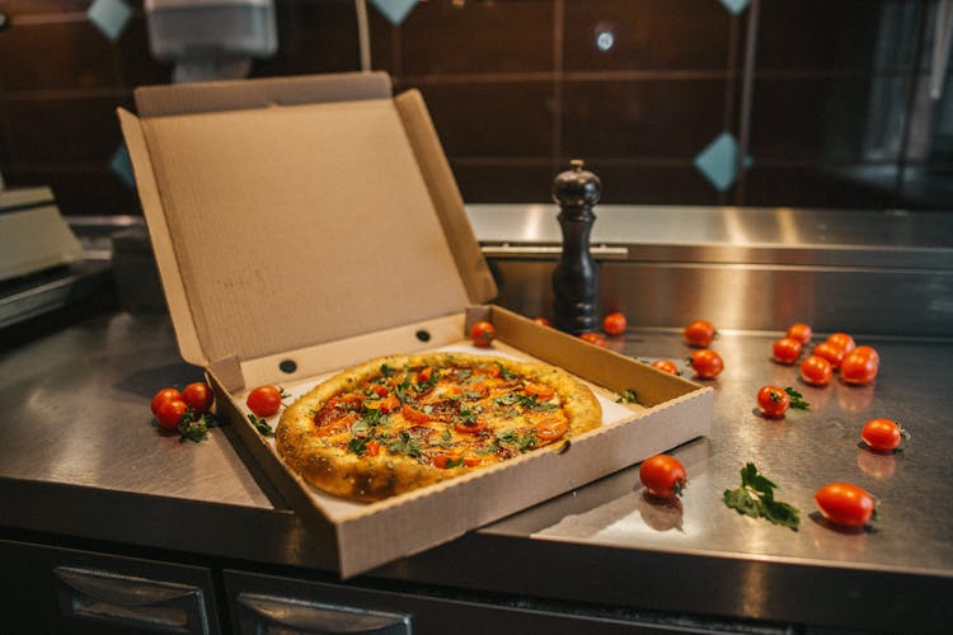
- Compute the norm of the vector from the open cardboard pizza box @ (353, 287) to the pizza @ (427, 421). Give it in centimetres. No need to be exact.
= 21
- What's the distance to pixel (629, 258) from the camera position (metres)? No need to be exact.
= 1.12
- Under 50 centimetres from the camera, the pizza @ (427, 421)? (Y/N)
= N
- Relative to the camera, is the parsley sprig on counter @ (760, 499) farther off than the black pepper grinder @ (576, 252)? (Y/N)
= N
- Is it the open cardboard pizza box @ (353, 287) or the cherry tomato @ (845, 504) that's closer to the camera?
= cherry tomato
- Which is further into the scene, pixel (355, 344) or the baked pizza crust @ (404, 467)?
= pixel (355, 344)
